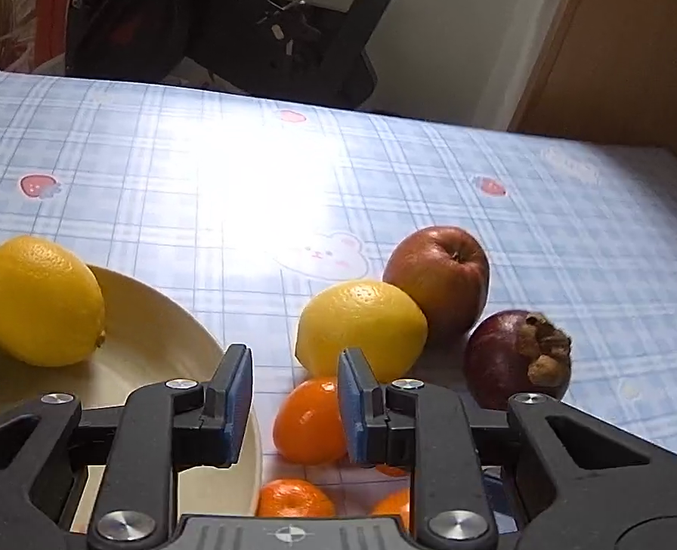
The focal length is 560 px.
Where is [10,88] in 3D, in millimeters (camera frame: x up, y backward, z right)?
(157, -407, -281)

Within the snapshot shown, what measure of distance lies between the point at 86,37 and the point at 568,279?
3.711ft

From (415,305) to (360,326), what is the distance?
0.034 metres

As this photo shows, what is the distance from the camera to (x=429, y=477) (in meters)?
0.075

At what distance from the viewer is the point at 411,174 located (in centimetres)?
45.0

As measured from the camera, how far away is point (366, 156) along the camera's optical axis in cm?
45.2

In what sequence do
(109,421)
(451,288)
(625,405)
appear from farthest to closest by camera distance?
(625,405)
(451,288)
(109,421)

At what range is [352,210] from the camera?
0.397 meters

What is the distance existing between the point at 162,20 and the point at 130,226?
0.895 m

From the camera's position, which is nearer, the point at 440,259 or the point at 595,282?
the point at 440,259

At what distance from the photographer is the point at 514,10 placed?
44.57 inches

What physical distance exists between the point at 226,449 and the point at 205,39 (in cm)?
116.9

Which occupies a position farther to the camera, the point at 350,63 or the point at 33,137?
the point at 350,63

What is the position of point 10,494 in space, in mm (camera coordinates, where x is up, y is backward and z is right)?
(-30, -62, -42)

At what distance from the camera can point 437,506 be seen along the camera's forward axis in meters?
0.068

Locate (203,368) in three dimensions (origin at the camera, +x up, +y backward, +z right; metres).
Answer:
(-0.043, -0.252, -0.061)

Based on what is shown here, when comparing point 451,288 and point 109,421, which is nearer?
point 109,421

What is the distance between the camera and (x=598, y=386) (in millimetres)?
331

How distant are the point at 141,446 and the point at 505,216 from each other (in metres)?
0.401

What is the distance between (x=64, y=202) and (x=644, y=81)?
0.663 meters

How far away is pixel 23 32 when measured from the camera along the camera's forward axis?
0.854 m

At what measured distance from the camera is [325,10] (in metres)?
0.985

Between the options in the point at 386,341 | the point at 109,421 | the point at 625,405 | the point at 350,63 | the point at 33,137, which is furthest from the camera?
the point at 350,63
